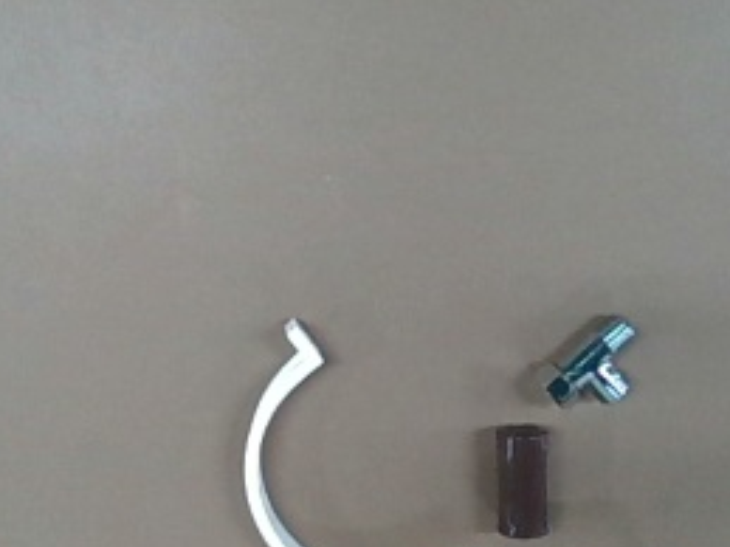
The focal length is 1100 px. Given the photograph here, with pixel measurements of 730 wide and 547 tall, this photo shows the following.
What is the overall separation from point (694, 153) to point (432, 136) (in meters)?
0.145

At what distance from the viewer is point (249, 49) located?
24.29 inches

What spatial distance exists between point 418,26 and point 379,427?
0.744ft

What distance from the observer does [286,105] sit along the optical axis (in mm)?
620

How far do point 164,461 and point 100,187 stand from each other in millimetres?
165

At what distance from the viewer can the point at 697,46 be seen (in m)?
0.620

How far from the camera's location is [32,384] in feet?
2.077

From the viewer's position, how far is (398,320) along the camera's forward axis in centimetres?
63.2

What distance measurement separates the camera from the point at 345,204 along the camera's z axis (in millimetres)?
626

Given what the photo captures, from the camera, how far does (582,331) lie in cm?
63.5

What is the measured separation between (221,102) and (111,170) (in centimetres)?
7.4

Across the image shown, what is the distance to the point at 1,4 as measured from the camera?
612mm

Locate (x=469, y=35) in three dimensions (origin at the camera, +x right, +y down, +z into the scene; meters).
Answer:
(0.056, -0.130, 0.618)

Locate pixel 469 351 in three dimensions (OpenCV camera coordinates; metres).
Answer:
(0.059, 0.046, 0.635)

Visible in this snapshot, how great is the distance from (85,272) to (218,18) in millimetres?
162

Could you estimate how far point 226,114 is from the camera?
2.035 ft

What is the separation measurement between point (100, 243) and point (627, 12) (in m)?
0.320

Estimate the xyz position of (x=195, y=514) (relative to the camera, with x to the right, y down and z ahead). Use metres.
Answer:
(-0.102, 0.145, 0.642)
